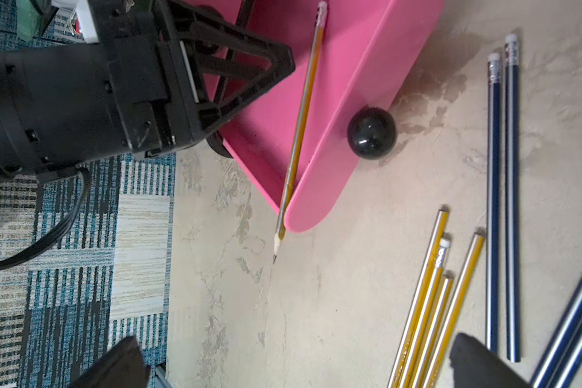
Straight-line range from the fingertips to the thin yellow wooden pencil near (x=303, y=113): nineteen centimetres.
